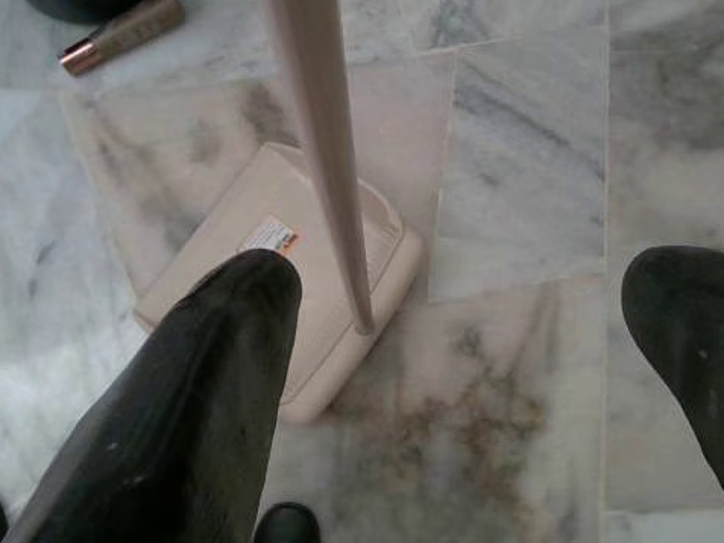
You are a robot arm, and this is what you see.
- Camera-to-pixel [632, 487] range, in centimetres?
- The range from the camera to pixel [632, 487] is 67.0 cm.
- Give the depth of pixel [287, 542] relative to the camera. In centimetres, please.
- The distance between the lens and pixel [287, 542] is 63.8 cm.
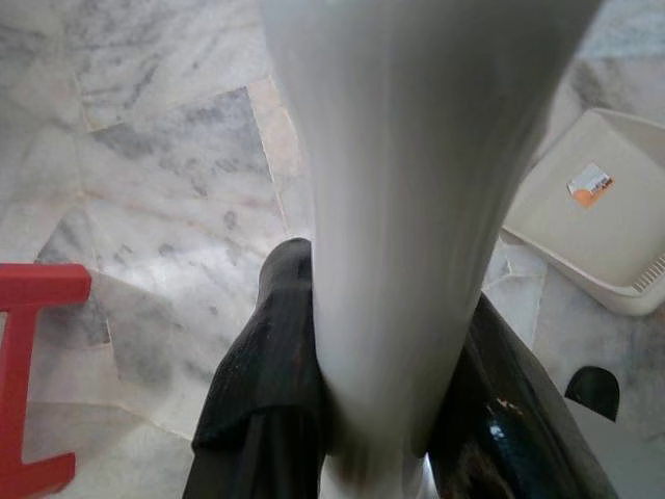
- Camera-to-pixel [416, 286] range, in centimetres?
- The range from the camera to pixel [416, 286] is 6.2 cm.
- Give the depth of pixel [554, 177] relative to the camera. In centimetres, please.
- The distance between the lens and pixel [554, 177] is 63.5 cm.
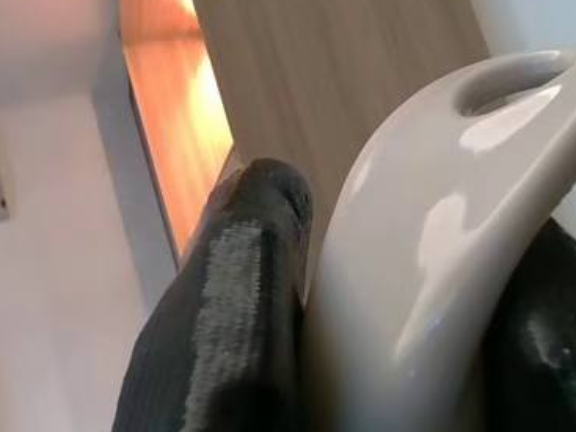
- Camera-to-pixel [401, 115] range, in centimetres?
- The range from the camera to pixel [401, 115] is 7.6 cm.
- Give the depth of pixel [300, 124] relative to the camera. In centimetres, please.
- The distance between the lens and pixel [300, 124] is 89.7 cm.
